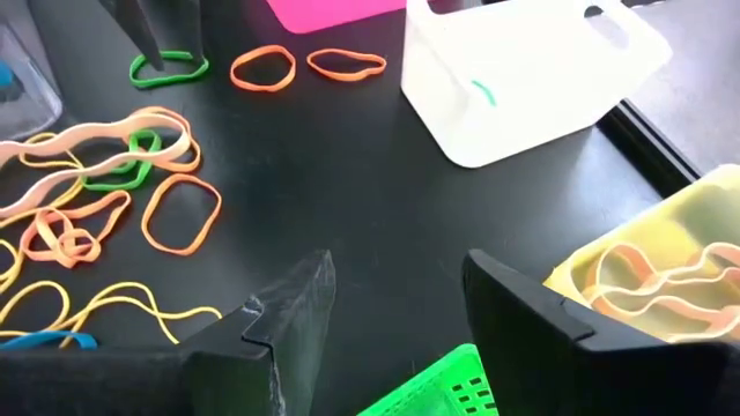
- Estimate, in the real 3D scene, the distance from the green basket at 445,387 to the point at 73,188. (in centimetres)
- Straight line: 29.9cm.
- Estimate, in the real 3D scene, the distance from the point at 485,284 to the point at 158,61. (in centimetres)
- Straight line: 24.0cm.
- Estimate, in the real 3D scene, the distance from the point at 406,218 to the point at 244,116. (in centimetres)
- Straight line: 17.0cm.
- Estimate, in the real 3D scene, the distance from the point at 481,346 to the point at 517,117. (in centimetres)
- Straight line: 21.3cm.
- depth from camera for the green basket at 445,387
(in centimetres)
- I'd estimate 22.9cm.
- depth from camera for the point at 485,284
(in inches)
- That's 3.5in.
